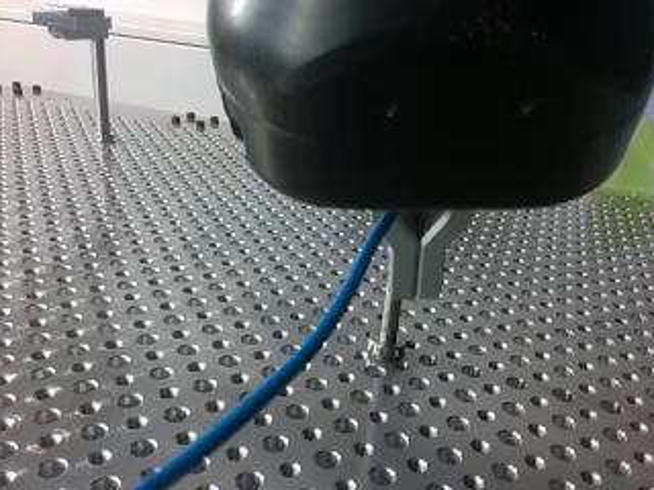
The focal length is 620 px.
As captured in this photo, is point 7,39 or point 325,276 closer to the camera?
point 325,276

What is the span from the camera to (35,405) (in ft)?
0.768

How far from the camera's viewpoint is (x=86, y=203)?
44.0 centimetres

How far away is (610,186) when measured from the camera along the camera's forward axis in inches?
23.82

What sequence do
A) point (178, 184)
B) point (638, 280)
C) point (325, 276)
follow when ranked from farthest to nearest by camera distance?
point (178, 184) > point (638, 280) > point (325, 276)

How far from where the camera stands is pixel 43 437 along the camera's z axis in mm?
219

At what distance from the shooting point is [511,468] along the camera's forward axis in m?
0.218

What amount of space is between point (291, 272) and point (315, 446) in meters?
0.149

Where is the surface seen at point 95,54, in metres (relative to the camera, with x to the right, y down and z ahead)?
(-0.202, -0.167, 0.565)

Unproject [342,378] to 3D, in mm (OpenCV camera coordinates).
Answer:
(7, 58, 267)

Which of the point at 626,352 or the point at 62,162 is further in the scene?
the point at 62,162

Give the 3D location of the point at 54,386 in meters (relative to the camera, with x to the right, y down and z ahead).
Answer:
(-0.105, 0.055, 0.246)

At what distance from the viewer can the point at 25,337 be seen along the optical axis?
0.906ft

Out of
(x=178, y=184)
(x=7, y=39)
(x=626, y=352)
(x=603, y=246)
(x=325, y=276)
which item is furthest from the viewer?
(x=7, y=39)

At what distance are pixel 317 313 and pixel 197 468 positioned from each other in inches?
4.86

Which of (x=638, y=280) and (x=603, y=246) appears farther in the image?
(x=603, y=246)

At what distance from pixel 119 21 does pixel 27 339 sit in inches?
45.54

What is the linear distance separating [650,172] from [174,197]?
0.461 meters

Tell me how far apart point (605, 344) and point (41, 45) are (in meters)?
1.322

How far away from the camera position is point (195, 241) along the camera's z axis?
1.282 feet

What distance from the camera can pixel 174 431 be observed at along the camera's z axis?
225mm

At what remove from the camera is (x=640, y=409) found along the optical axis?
0.257m

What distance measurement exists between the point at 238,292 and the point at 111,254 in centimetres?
8.8
